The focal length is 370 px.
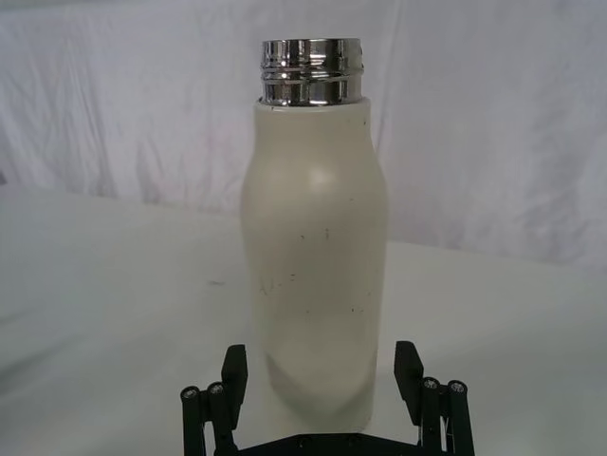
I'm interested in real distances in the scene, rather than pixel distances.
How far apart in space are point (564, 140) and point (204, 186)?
525 millimetres

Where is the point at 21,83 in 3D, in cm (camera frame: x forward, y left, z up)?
(70.8, 54.5, 28.8)

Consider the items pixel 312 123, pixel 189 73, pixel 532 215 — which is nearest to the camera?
pixel 312 123

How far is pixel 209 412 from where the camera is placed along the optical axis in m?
0.147

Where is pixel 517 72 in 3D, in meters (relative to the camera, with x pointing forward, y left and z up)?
(0.417, -0.238, 0.182)

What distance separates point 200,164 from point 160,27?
212 millimetres

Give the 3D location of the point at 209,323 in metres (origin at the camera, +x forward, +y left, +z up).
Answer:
(0.350, 0.092, -0.084)

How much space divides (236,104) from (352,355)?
1.565ft

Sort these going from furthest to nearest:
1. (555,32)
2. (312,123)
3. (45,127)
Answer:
(45,127), (555,32), (312,123)

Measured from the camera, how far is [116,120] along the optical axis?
26.03 inches

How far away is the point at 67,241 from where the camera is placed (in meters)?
0.517

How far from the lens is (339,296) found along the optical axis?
0.506 feet

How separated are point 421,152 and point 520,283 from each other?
0.200 meters

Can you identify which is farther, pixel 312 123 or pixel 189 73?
pixel 189 73

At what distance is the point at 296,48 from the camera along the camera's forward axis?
5.22 inches

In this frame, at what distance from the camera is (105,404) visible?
26.9 centimetres

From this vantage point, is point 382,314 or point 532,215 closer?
point 382,314

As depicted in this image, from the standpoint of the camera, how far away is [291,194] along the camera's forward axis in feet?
0.455

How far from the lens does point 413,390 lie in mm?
154

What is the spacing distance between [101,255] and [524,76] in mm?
552

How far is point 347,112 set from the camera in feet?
0.453

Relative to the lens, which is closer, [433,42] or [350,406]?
[350,406]

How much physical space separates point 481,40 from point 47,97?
74.2 cm
